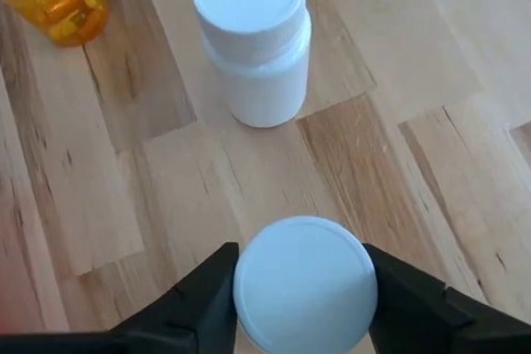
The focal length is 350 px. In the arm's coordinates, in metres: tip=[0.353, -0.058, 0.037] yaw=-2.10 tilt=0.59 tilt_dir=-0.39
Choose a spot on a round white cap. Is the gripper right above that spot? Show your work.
Round white cap: at (305, 282)
Where the gripper would land: (304, 255)
Offset right in the picture ~ 0.000 m
Offset up in the picture ~ -0.008 m
Picture right, in the arm's axes = (cos(yaw), sin(yaw)) = (cos(-2.10), sin(-2.10)) = (-0.505, -0.863)
Picture up, in the arm's axes = (-sin(yaw), cos(yaw)) = (0.863, -0.505)
Move = offset right * picture right + offset up * picture up = 0.000 * (-0.505, -0.863) + (-0.008) * (0.863, -0.505) = (-0.007, 0.004) m
Target = tip + move = (0.353, -0.058) + (-0.007, 0.004) = (0.346, -0.054) m
Distance to move = sqrt((-0.007)**2 + 0.004**2) = 0.008 m
Lined up (within 0.02 m)? 0.008 < 0.02, so yes
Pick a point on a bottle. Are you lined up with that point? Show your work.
Bottle: at (257, 30)
Where the gripper would land: (304, 255)
Offset right in the picture ~ -0.013 m
Offset up in the picture ~ 0.063 m
Picture right, in the arm's axes = (cos(yaw), sin(yaw)) = (cos(-2.10), sin(-2.10)) = (-0.505, -0.863)
Picture up, in the arm's axes = (-sin(yaw), cos(yaw)) = (0.863, -0.505)
Move = offset right * picture right + offset up * picture up = -0.013 * (-0.505, -0.863) + 0.063 * (0.863, -0.505) = (0.061, -0.021) m
Target = tip + move = (0.353, -0.058) + (0.061, -0.021) = (0.414, -0.079) m
Distance to move = sqrt(0.061**2 + (-0.021)**2) = 0.065 m
Lined up (within 0.02 m)? 0.065 >= 0.02, so no
